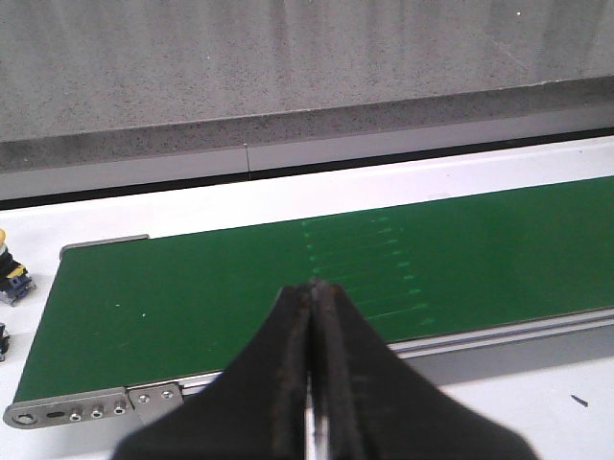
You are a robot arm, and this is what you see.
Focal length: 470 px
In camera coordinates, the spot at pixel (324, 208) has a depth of 56.6 cm.
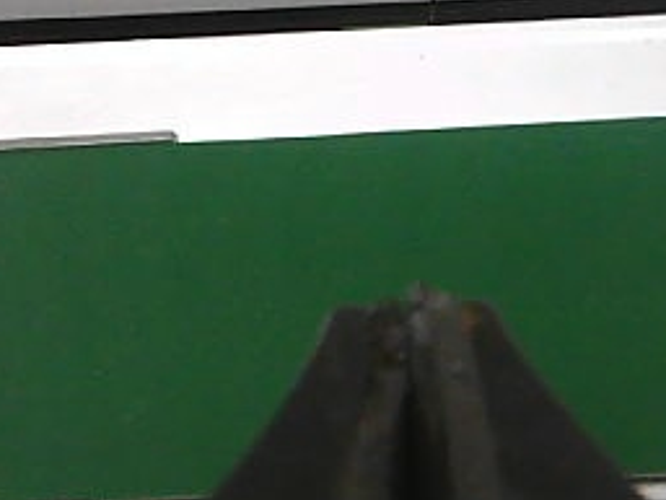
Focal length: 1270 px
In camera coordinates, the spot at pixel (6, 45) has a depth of 63.3 cm.
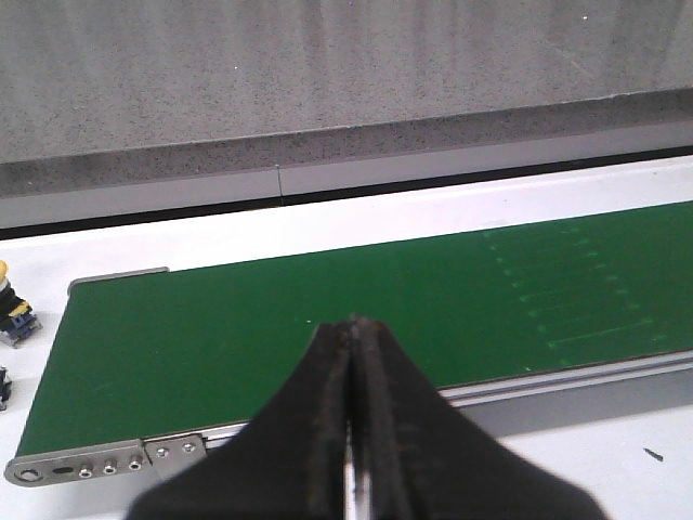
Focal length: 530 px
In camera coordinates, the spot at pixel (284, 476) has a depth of 6.2 cm.
